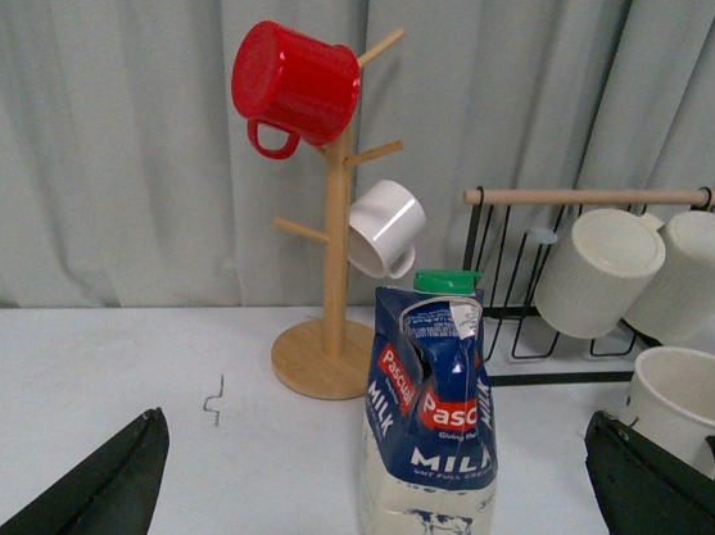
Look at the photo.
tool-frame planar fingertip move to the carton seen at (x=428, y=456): Right: 4.3 centimeters, then down: 11.6 centimeters
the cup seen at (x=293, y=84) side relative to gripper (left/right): Left
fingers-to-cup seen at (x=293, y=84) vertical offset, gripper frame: Up: 2.8 centimeters
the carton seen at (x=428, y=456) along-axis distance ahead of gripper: 9.9 centimeters
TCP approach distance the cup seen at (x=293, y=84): 28.7 centimeters
